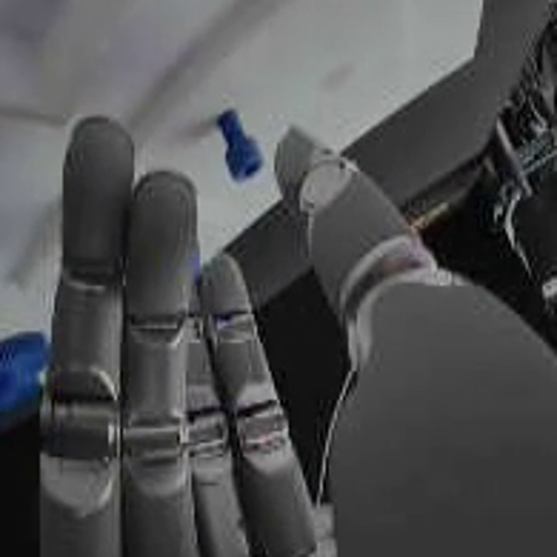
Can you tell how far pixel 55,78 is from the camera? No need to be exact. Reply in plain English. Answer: It's 9 cm away.
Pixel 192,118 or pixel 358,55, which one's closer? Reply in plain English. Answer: Pixel 192,118, I think.
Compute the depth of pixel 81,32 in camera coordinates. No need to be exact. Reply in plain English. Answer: Approximately 8 cm.
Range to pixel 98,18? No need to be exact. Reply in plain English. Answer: Approximately 8 cm.
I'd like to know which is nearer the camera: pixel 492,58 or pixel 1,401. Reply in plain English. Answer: Pixel 1,401, by the look of it.
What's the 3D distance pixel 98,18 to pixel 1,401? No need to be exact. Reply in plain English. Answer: ~19 cm
